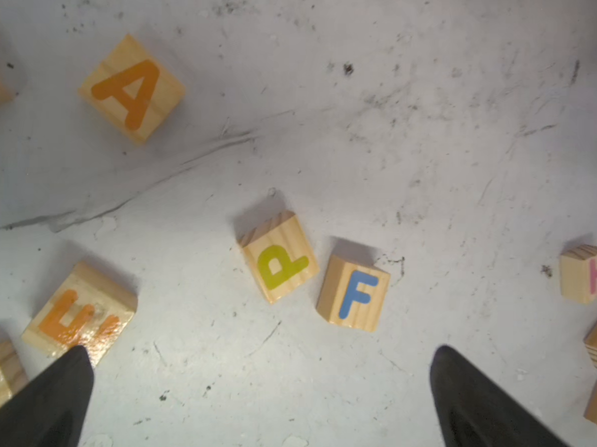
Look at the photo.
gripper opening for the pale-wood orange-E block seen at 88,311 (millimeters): 29
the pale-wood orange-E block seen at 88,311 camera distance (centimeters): 13.3
